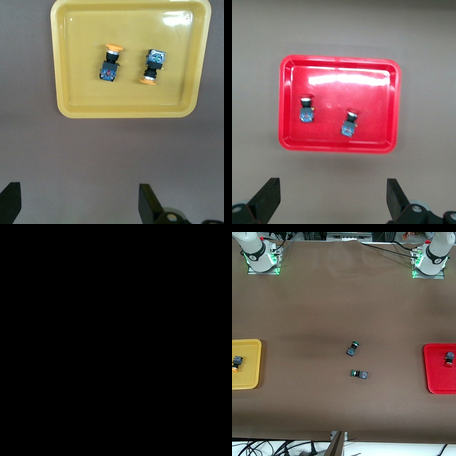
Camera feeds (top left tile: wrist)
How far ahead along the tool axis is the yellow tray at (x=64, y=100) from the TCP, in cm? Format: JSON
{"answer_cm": 33.7}
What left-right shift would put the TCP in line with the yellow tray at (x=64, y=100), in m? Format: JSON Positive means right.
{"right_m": -0.061}
